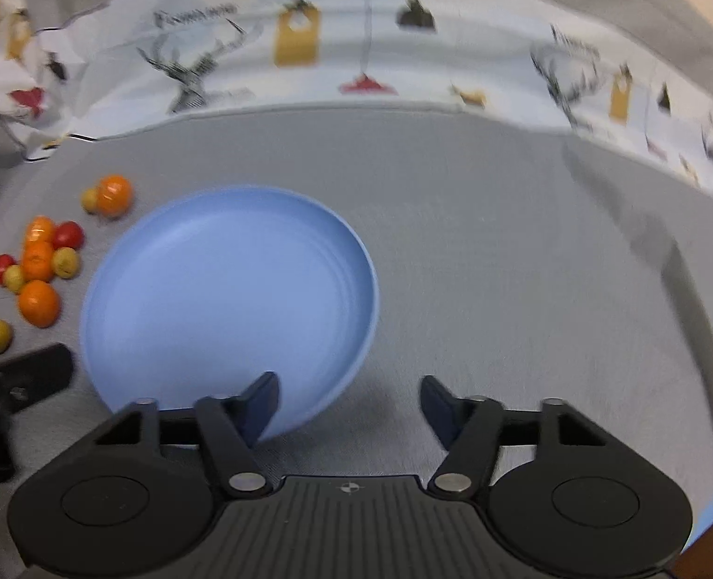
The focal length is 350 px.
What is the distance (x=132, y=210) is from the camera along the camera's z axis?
27.2 centimetres

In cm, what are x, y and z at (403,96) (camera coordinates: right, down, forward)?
(6.4, -26.1, 41.7)

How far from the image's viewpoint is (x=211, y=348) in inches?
7.95

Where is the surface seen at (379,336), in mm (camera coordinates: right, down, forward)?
(14, 29, 215)

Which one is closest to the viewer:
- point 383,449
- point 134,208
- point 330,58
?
point 383,449

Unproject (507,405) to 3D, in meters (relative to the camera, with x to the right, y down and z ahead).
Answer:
(0.095, 0.072, 0.195)

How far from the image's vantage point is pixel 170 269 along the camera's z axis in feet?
0.729

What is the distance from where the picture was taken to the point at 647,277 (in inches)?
10.81

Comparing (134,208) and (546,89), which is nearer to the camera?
(134,208)

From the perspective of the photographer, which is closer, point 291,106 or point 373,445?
point 373,445

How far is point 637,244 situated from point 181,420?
0.434m

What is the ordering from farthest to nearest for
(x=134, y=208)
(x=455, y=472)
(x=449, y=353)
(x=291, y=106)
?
(x=291, y=106) > (x=134, y=208) > (x=449, y=353) > (x=455, y=472)

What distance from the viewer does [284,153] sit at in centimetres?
32.5

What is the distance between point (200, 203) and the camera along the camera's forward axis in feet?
0.768

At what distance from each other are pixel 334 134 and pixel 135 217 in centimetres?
21.9

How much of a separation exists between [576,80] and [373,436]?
664 millimetres

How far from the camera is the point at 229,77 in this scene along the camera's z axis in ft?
1.338

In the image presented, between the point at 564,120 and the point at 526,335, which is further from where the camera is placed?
the point at 564,120

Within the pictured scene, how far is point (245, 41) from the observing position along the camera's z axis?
391 mm

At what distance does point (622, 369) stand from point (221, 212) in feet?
1.098

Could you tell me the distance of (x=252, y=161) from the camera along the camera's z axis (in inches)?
12.45

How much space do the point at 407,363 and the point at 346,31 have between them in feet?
1.493

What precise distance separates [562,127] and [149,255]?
1.885 feet
